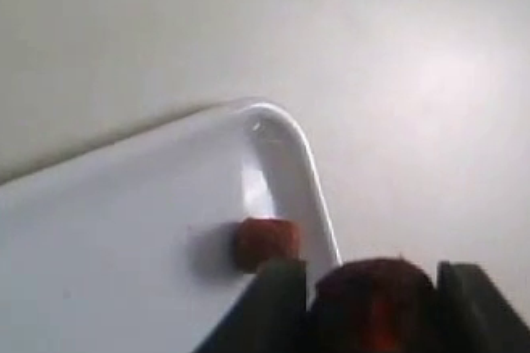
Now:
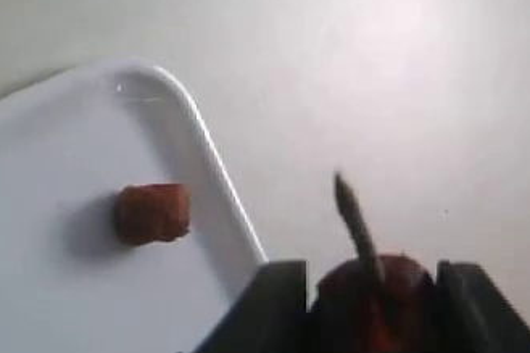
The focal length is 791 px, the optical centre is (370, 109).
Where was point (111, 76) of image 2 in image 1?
[245, 116]
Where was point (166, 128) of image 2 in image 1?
[283, 168]
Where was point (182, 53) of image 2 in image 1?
[301, 102]
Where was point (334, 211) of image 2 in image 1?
hidden
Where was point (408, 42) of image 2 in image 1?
[490, 114]
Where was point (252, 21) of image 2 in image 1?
[360, 79]
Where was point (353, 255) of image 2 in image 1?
hidden
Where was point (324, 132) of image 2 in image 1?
[411, 190]
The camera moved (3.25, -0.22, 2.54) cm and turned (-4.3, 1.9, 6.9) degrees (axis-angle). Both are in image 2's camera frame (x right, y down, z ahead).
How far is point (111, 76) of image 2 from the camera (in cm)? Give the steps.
In image 1: (245, 116)
Lens distortion: small
With the camera's turn undone = (245, 116) rotated by (4.3, -1.9, -6.9) degrees = (216, 73)
Shift in x = 216 - 111 = 105 px
Pixels from centre = 216 - 370 = -154 px
Depth = (focal length * move right - pixels from centre * move ahead) / shift = (791 * 3.25 - (-154) * 2.54) / 105 = (2570.75 - (-391.16)) / 105 = 2961.91 / 105 = 28.2 cm
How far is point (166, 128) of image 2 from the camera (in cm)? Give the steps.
In image 1: (283, 168)
Lens distortion: small
With the camera's turn undone = (283, 168) rotated by (4.3, -1.9, -6.9) degrees = (261, 120)
Shift in x = 261 - 166 = 95 px
Pixels from centre = 261 - 370 = -109 px
Depth = (focal length * move right - pixels from centre * move ahead) / shift = (791 * 3.25 - (-109) * 2.54) / 95 = (2570.75 - (-276.86)) / 95 = 2847.61 / 95 = 30.0 cm
